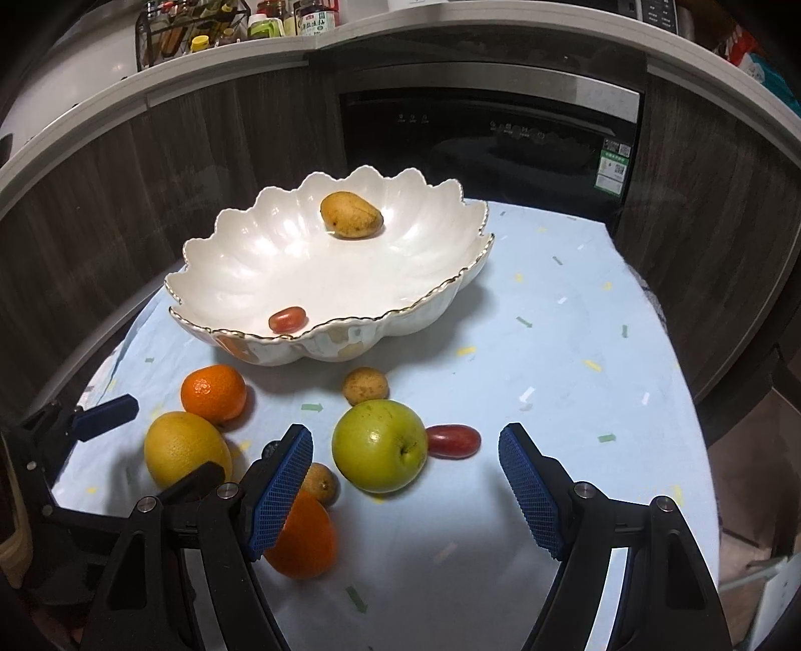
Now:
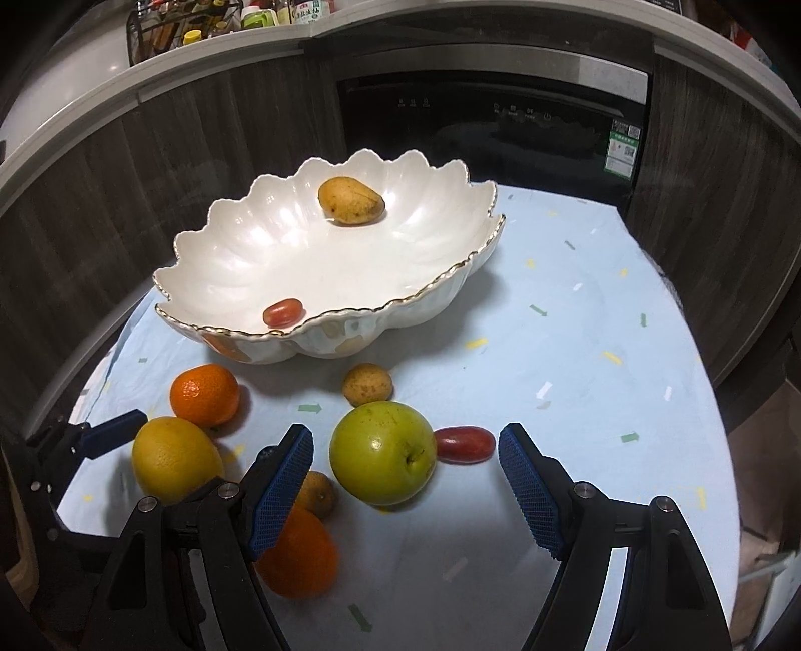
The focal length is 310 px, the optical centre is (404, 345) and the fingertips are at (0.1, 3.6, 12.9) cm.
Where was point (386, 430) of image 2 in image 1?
[384, 423]
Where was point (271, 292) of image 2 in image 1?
[275, 300]
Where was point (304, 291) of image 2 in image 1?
[306, 300]
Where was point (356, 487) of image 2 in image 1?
[355, 476]
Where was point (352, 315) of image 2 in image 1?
[355, 323]
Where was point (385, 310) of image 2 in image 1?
[384, 319]
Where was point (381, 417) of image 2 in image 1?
[379, 413]
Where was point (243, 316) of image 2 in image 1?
[249, 322]
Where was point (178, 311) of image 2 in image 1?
[190, 314]
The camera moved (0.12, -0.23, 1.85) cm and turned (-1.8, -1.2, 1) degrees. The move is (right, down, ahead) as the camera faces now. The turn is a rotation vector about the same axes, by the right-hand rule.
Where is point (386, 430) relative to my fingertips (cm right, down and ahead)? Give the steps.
Match in image 1: (384, 423)
Lens distortion: small
With the camera's turn undone = (384, 423) rotated by (1.8, 1.2, -1) degrees = (392, 413)
Parallax in y = 413 − 430 = -17 px
Pixels from centre = 413 − 345 = 68 px
Depth = (focal length × move down − pixels from centre × move ahead) ÷ parallax = (310 × (-0.23) − 68 × 1.85) ÷ (-17) = (-71.3 − 125.8) ÷ (-17) = -197.1 ÷ (-17) = 11.6 cm
Right of the camera = (x − centre x) × depth ÷ focal length = (386 − 404) × 11.6 ÷ 310 = -0.7 cm
Down from the camera = (y − centre y) × depth ÷ focal length = (430 − 345) × 11.6 ÷ 310 = 3.2 cm
From the fingertips = (right, down, depth) − fingertips = (-0.7, 3.2, 11.6) − (0.1, 3.6, 12.9) = (-0.8, -0.4, -1.3) cm
Between the fingers? yes
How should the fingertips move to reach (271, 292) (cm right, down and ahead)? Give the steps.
Match in image 1: (275, 300)
Lens distortion: too large to triangulate
Estimated depth ≈ 24.3 cm
Right of the camera ≈ -11.3 cm
Down from the camera ≈ -4.5 cm
From the fingertips = (right, down, depth) − fingertips = (-11.3, -4.5, 24.3) − (0.1, 3.6, 12.9) = (-11.4, -8.1, 11.4) cm
Between the fingers? no
